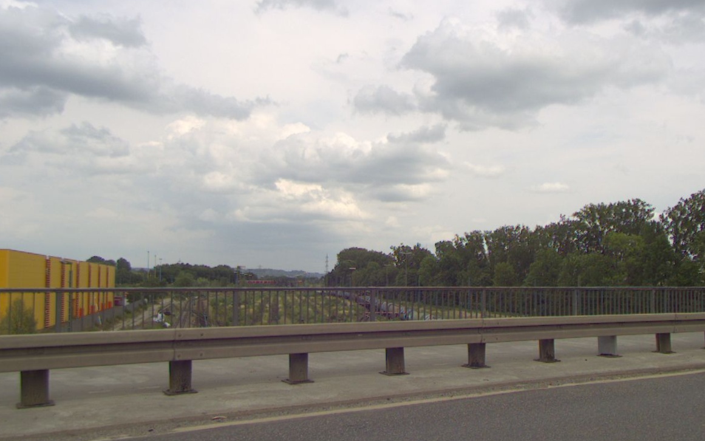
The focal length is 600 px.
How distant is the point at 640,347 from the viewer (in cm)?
952

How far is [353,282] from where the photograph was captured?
10.2m

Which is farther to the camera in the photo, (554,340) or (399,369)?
(554,340)

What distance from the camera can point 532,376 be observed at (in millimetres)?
7226

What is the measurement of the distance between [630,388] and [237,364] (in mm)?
4697

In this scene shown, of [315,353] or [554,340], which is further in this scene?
[554,340]

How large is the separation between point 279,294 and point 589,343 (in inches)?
208

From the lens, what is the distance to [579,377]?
735cm

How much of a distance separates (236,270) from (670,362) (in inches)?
2394

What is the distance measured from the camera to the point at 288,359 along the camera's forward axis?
304 inches

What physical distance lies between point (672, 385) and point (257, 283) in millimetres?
5885

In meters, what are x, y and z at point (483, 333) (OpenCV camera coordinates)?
(1.69, 1.41, 7.67)

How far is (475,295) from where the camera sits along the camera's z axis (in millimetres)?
11472

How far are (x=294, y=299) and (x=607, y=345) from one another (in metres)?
4.96

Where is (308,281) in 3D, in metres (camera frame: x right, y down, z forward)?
(-0.73, 0.97, 9.76)

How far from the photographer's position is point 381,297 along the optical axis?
1054cm

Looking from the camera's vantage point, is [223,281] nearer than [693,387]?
No

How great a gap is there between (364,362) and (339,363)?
0.32 metres

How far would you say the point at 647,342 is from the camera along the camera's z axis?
10257mm

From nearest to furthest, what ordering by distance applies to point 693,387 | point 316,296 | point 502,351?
point 693,387
point 502,351
point 316,296

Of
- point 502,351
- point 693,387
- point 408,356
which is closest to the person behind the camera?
point 693,387

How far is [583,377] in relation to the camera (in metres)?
7.28

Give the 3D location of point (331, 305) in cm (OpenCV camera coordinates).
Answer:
(-35, 138, 1004)
